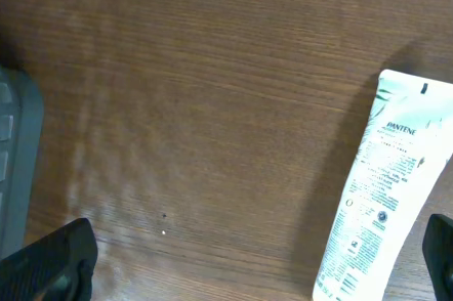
How far is the white Pantene tube displaced sideways from the gripper fingers? Answer: 11.3 cm right.
What's the remaining forward stroke to the white Pantene tube? Answer: 13.9 cm.
